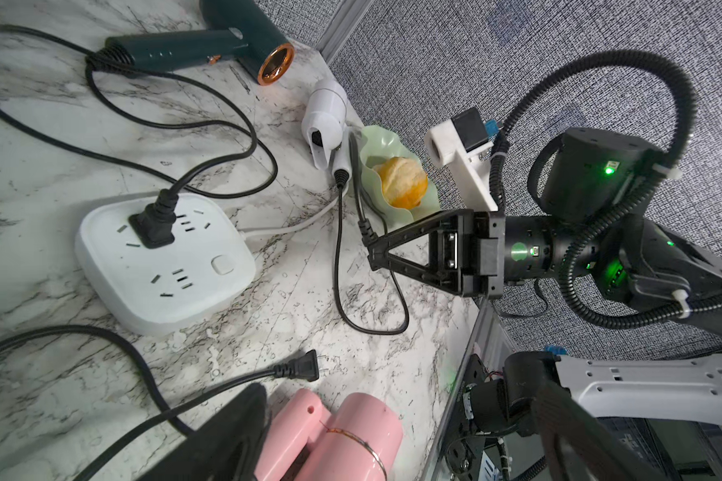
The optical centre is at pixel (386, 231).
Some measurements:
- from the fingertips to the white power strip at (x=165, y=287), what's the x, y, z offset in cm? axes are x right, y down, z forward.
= (-16.9, -1.8, 10.4)
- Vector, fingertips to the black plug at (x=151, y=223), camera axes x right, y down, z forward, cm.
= (-17.6, -6.1, 10.1)
